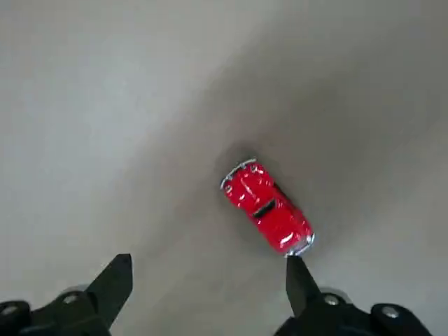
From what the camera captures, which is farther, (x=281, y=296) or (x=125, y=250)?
(x=281, y=296)

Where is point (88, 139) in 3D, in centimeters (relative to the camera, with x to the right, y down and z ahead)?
(-13.0, -3.1, 25.9)

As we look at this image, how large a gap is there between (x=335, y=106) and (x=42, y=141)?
28.2 cm

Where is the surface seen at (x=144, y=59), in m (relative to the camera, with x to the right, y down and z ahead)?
(-0.072, -0.100, 0.240)

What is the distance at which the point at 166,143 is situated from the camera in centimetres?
26.3

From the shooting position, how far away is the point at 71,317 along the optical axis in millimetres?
85

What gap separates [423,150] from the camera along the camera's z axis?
275mm

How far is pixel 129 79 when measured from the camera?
0.802 feet

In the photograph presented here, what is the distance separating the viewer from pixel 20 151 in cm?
26.0

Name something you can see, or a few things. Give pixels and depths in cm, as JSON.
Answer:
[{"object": "car", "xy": [266, 207], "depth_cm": 25.3}]

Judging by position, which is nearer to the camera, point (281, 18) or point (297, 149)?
point (281, 18)

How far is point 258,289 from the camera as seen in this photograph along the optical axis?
0.32 m

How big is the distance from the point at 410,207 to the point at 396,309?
251 mm

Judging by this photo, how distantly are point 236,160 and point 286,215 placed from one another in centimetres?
7.2

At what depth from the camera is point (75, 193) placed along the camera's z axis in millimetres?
274

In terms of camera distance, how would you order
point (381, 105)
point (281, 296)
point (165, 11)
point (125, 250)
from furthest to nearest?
1. point (281, 296)
2. point (125, 250)
3. point (381, 105)
4. point (165, 11)

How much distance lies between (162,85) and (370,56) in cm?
19.2

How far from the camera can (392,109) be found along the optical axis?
26.2 cm
